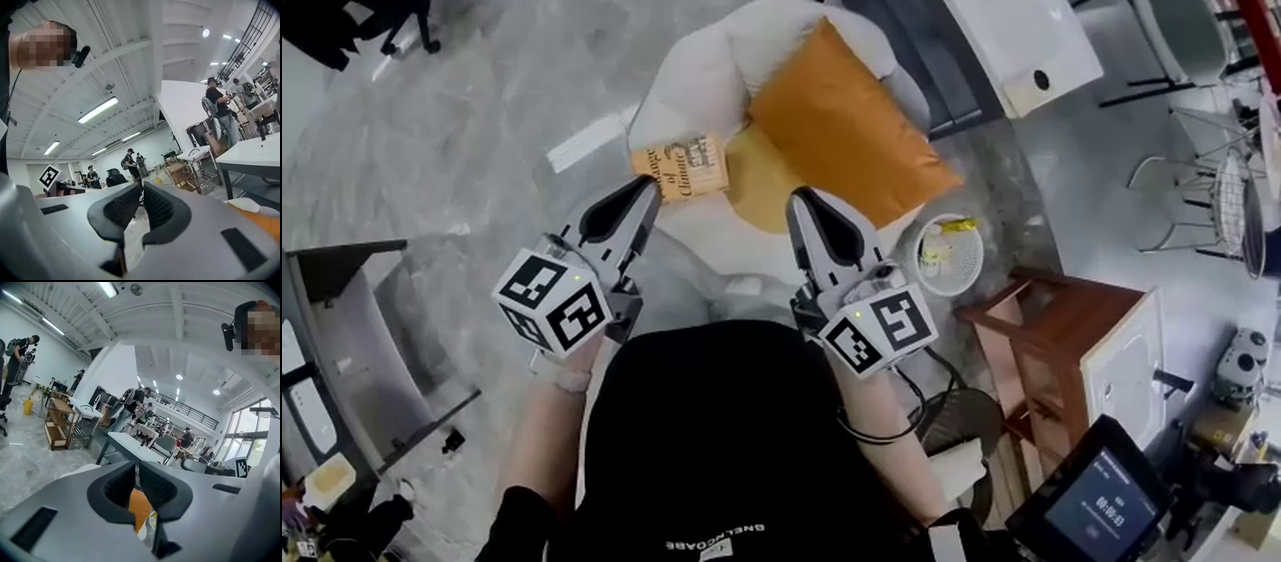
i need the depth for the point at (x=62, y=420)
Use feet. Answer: 3.6 feet.
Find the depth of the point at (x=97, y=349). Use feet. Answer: 8.1 feet.
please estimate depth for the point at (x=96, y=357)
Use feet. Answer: 7.0 feet.
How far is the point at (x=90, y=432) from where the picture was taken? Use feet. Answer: 5.9 feet.
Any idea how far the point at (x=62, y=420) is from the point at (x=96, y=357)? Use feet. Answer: 7.7 feet.
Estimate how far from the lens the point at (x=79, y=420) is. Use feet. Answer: 4.0 feet.
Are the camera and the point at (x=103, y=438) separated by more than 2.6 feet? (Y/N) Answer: Y.
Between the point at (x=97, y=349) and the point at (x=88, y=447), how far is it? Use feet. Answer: 11.9 feet.
